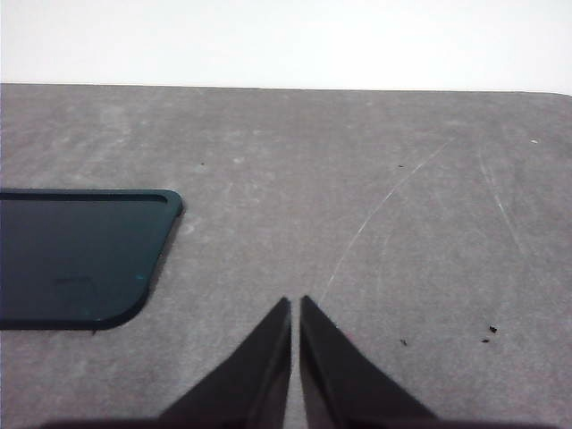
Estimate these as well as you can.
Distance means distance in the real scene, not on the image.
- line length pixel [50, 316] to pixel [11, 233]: 12 centimetres.
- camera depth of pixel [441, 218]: 37 centimetres.
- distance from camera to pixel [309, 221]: 36 centimetres.
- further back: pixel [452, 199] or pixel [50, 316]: Pixel [452, 199].
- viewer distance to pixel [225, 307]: 28 centimetres.
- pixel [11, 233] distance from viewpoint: 33 centimetres.
